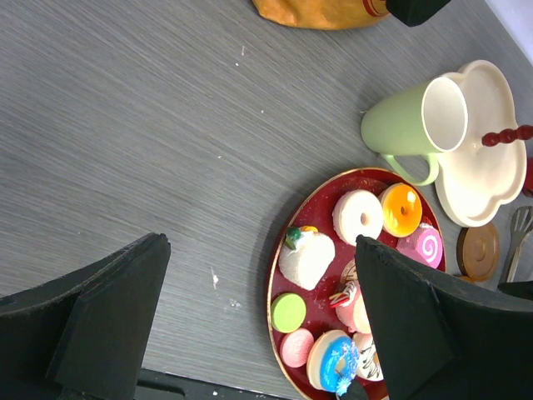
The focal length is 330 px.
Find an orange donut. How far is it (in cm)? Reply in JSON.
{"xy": [400, 200], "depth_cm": 41.9}
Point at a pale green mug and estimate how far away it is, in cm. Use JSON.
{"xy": [422, 120], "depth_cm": 33.8}
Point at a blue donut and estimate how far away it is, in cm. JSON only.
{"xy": [334, 381], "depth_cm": 36.1}
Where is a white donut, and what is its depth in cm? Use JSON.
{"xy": [358, 212], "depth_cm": 38.5}
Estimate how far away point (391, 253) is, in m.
0.114
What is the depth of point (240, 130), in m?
0.348
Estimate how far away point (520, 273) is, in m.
0.638
